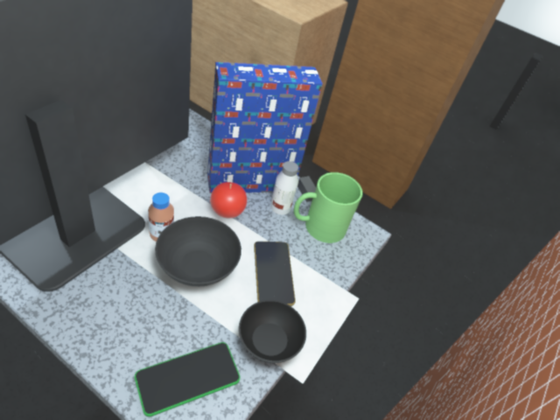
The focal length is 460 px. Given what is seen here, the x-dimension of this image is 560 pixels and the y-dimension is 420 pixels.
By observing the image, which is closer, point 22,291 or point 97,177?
point 22,291

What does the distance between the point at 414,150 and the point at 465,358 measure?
4.569 ft

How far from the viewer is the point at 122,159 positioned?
0.838 m

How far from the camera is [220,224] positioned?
85.5 centimetres

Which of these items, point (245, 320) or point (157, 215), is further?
point (157, 215)

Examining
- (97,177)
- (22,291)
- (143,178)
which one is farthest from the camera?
(143,178)

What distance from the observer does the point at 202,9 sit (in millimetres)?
2283

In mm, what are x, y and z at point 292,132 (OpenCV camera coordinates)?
(25, -150, 888)

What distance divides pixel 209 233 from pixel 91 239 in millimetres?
211

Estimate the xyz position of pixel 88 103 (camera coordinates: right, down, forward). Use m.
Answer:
(-0.293, -0.163, 0.703)

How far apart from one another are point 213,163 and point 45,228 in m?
0.327

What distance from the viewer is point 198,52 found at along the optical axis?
8.082ft

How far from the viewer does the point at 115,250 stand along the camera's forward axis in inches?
32.77

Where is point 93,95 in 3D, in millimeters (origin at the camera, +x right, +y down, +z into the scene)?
(-286, -175, 702)

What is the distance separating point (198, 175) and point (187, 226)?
0.180 meters

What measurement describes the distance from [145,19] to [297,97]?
284mm

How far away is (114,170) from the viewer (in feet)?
2.736

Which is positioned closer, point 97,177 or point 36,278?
point 36,278

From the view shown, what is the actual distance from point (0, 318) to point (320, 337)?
1373mm

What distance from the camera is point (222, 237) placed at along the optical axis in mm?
860

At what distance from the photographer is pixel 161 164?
100.6 centimetres

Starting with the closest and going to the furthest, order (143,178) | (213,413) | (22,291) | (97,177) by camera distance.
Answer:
(213,413)
(22,291)
(97,177)
(143,178)

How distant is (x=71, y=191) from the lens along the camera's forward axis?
737 mm
